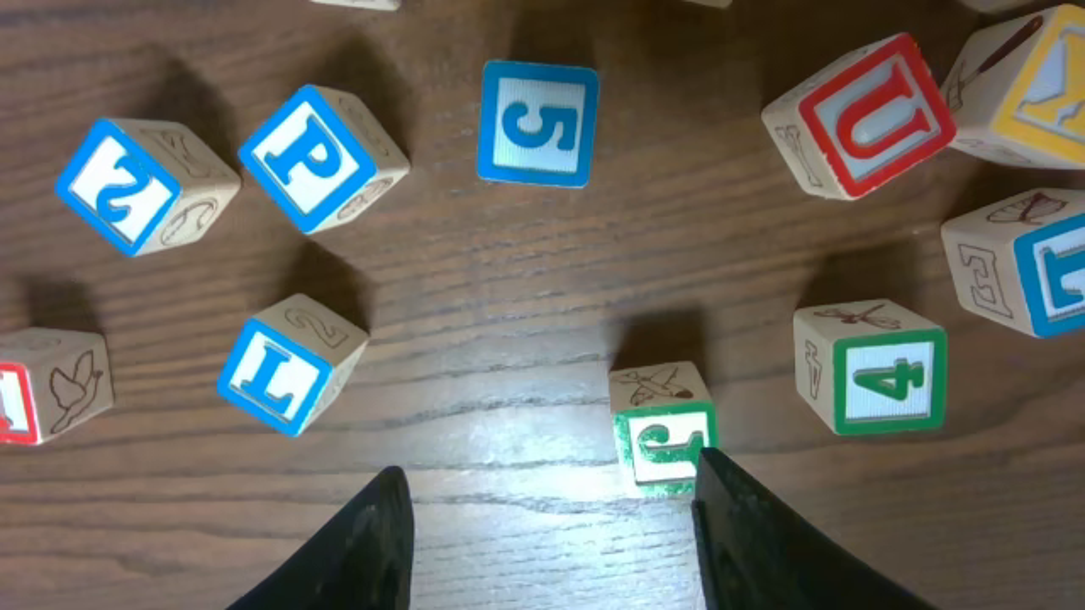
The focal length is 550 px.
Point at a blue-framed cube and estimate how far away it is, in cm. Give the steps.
Position in the image: (539, 99)
Opposite edges: (532, 183), (543, 64)
Size in pixels = √((543 - 532)² + (183 - 64)²) = 120 px
Physical size ≈ 3.0 cm
Depth = focal length · physical size / size in pixels = 550 · 3.0 / 120 = 13.8 cm
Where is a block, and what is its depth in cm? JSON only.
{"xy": [860, 121], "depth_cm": 13.6}
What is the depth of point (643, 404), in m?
0.164
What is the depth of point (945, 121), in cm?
13.4
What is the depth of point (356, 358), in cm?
19.2
